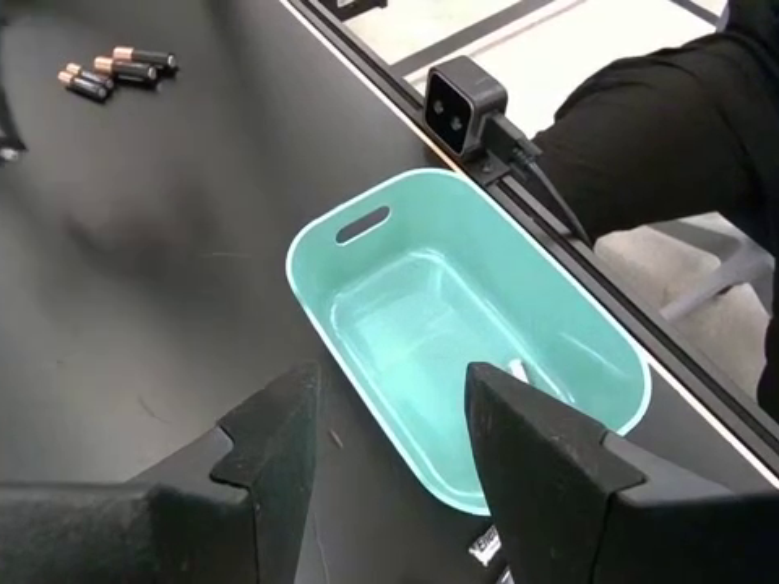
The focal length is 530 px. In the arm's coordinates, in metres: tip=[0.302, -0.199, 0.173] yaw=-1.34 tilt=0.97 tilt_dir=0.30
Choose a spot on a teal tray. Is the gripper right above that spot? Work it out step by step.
Teal tray: at (359, 351)
Where the gripper would land: (408, 544)
Offset right in the picture ~ -0.020 m
Offset up in the picture ~ 0.096 m
Picture right, in the arm's axes = (cos(yaw), sin(yaw)) = (cos(-1.34), sin(-1.34)) = (0.229, -0.973)
Picture up, in the arm's axes = (-sin(yaw), cos(yaw)) = (0.973, 0.229)
Move = offset right * picture right + offset up * picture up = -0.020 * (0.229, -0.973) + 0.096 * (0.973, 0.229) = (0.089, 0.041) m
New position = tip + move = (0.302, -0.199) + (0.089, 0.041) = (0.391, -0.158) m
Distance to move = sqrt(0.089**2 + 0.041**2) = 0.098 m
Lined up (within 0.02 m)? 0.098 >= 0.02, so no
